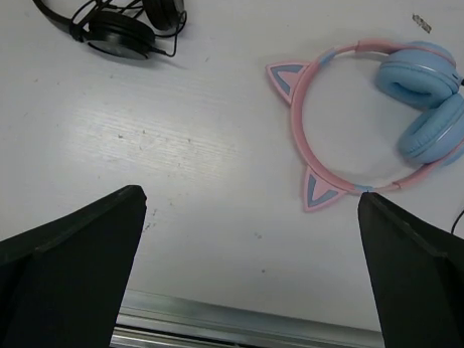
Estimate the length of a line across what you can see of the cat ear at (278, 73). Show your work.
Physical span ≈ 3.8 cm
Opposite edges: (267, 68), (296, 82)
Span in pixels = √((296 - 267)² + (82 - 68)²) = 32 px
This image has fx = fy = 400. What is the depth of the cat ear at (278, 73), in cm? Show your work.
Distance = focal length × physical span / span in pixels = 400 × 3.8 / 32 = 47.5 cm
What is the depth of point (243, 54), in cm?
46.8
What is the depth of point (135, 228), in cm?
14.0
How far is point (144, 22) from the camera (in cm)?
44.4
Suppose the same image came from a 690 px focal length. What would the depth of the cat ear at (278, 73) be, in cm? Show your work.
Distance = focal length × physical span / span in pixels = 690 × 3.8 / 32 = 81.9 cm
